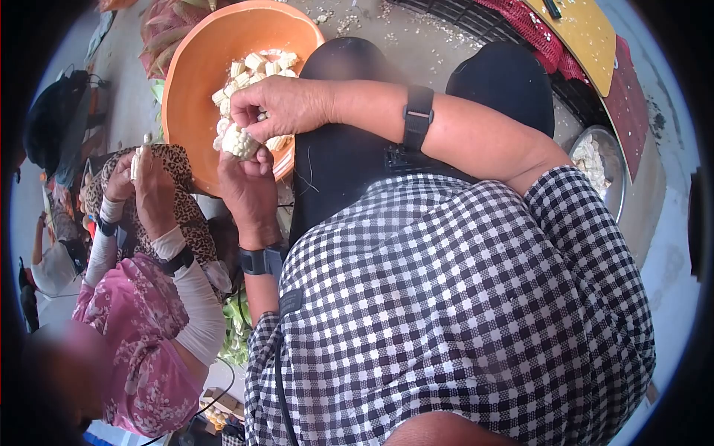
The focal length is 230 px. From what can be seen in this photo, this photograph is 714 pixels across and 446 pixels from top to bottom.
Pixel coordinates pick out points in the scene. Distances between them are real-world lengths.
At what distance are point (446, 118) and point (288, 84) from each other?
0.155m

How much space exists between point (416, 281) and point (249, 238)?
0.208 metres

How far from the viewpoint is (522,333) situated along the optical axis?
3.99 inches

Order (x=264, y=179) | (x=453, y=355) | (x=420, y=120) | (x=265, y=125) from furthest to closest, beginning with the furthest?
(x=264, y=179)
(x=265, y=125)
(x=420, y=120)
(x=453, y=355)

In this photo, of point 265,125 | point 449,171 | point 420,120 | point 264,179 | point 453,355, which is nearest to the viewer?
point 453,355

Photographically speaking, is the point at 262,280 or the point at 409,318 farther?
the point at 262,280

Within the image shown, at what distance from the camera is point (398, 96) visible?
18.6 cm

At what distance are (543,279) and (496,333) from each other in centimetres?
4.8

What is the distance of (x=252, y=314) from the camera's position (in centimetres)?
30.5

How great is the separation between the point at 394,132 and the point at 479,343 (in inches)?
7.68

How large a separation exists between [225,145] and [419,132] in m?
0.224

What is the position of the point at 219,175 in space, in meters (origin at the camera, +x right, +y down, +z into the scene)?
(-0.159, -0.057, 0.224)

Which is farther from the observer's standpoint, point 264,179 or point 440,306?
point 264,179

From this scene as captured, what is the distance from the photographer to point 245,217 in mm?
253

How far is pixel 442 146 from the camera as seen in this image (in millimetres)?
198

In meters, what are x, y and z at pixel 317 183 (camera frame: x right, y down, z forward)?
(-0.052, -0.056, 0.299)

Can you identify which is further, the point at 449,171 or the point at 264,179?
the point at 264,179

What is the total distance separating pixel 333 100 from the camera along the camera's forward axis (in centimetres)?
19.4

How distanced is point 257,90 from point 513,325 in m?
0.293

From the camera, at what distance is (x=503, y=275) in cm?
13.0

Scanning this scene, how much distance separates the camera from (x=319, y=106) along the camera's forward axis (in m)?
0.195

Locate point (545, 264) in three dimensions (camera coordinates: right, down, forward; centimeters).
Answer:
(12.7, 2.7, 11.2)

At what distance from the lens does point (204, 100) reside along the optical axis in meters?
0.531
